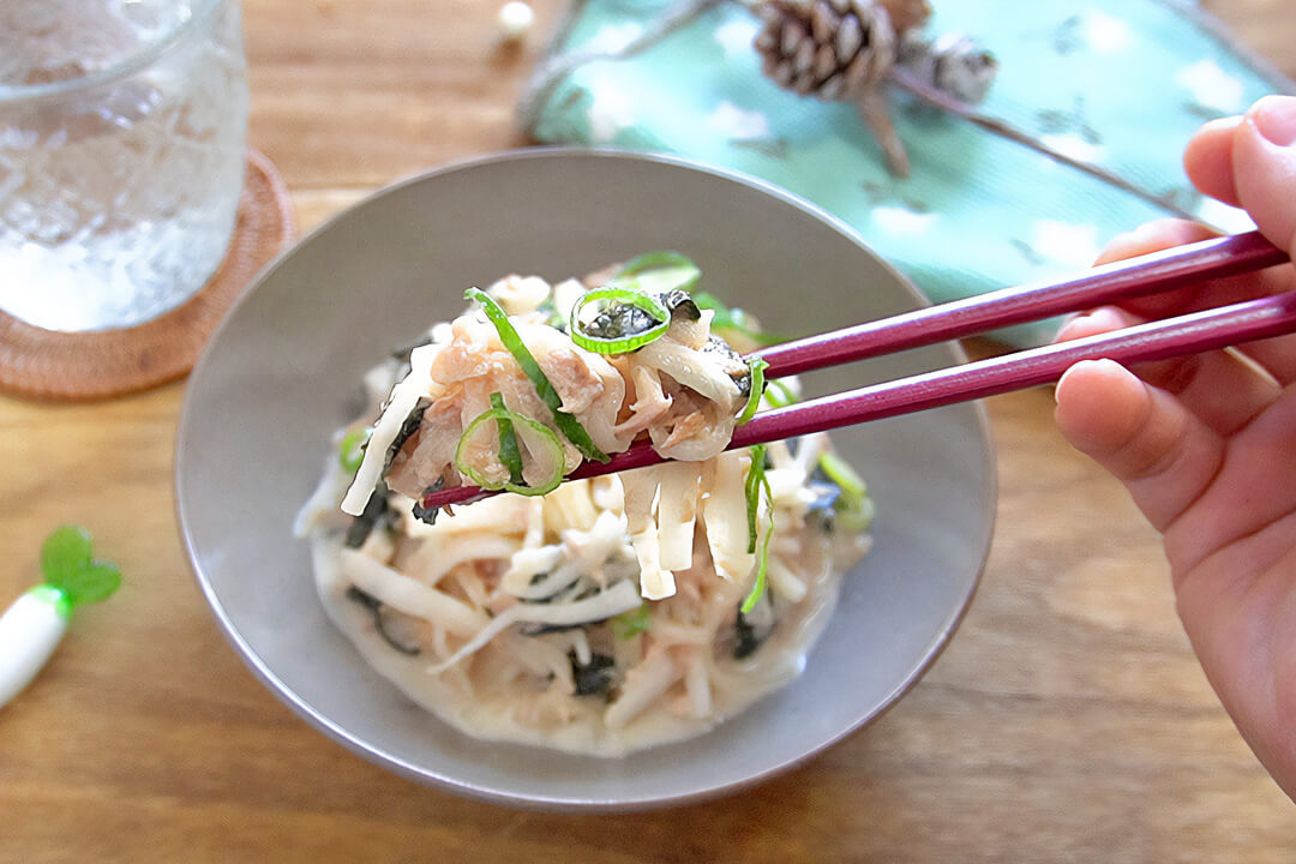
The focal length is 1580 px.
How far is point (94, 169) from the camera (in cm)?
31.2
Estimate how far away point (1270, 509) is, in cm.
27.9
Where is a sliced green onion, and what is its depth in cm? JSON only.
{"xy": [535, 376], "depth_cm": 23.4}
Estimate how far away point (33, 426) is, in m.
0.331
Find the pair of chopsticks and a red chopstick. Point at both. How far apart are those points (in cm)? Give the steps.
Pair of chopsticks: at (1000, 369), depth ≈ 24.9 cm
Red chopstick: at (1030, 300), depth ≈ 26.1 cm
Gap across the image ≈ 1.4 cm
Depth gap = 26.1 - 24.9 = 1.2 cm
Straight-line distance = sqrt(gap across the image^2 + depth gap^2) = sqrt(1.4^2 + 1.2^2) = 1.8 cm
